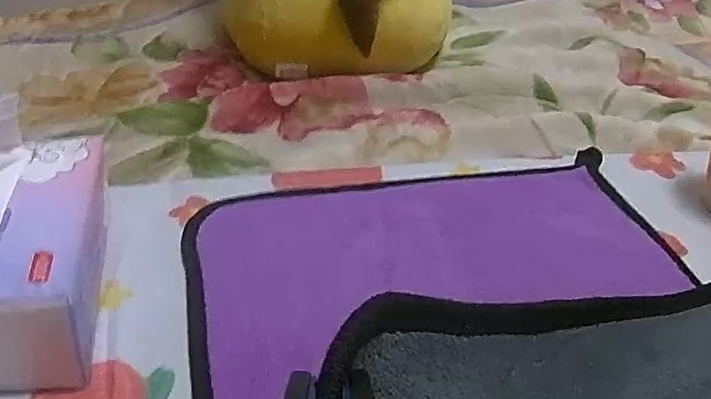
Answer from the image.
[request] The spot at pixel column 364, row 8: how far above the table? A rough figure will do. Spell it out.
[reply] Eight centimetres
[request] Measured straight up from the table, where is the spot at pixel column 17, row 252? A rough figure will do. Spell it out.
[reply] Six centimetres
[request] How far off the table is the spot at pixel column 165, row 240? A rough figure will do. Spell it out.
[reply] Zero centimetres
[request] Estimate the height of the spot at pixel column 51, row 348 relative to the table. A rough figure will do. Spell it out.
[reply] Three centimetres
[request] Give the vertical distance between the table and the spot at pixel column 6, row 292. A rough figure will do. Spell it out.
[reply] Six centimetres
